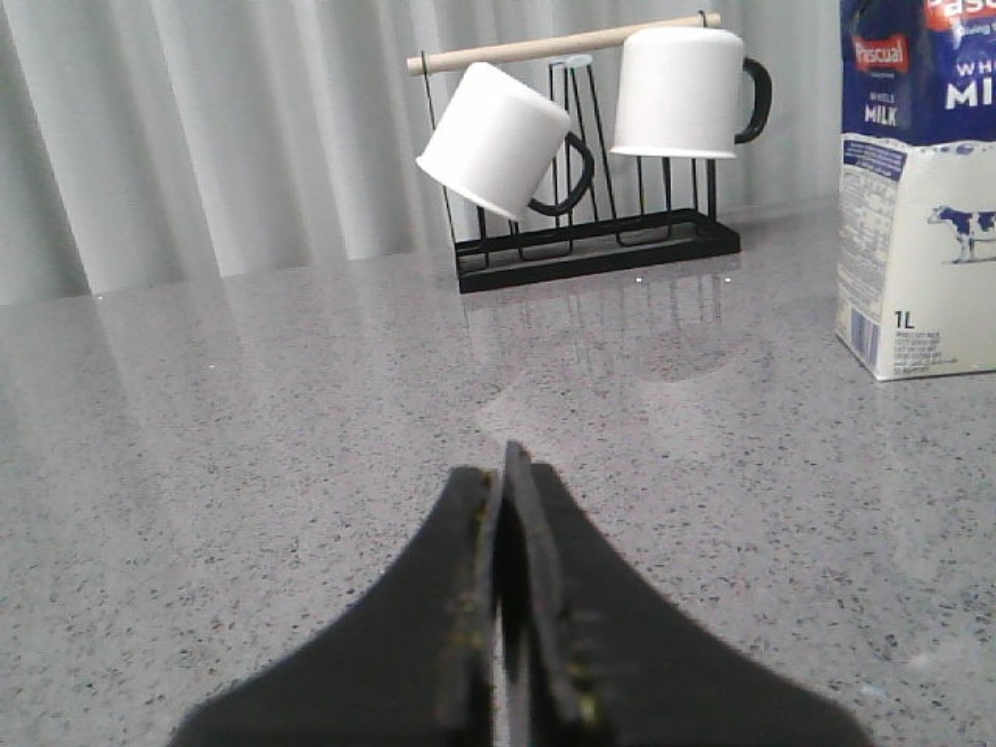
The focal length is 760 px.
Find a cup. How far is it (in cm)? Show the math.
Location: (495, 140)
Opposite edges: (482, 205), (546, 97)
Apparent size = √((546 − 482)² + (205 − 97)²) = 126 px
True size ≈ 8.7 cm
Distance from the camera = focal length × true size ÷ apparent size = 760 × 8.7 ÷ 126 = 52.5 cm
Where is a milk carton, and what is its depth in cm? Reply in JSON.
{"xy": [918, 148], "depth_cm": 32.7}
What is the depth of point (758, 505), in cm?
28.4
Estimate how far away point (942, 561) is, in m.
0.242
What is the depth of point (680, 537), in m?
0.271
